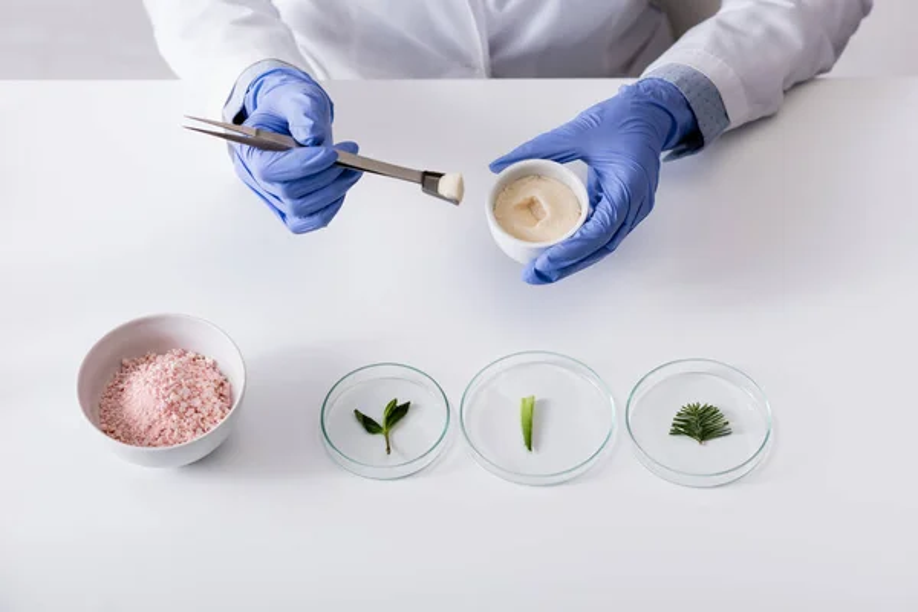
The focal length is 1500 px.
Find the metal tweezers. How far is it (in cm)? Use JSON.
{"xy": [341, 161], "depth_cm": 96.9}
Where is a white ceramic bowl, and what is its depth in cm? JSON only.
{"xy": [159, 343], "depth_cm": 94.1}
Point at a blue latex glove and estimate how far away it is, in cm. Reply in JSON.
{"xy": [611, 169], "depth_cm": 100.2}
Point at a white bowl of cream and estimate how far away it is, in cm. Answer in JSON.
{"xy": [536, 207], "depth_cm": 98.4}
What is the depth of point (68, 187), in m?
1.05
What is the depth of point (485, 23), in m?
1.14
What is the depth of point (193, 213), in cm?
103.6
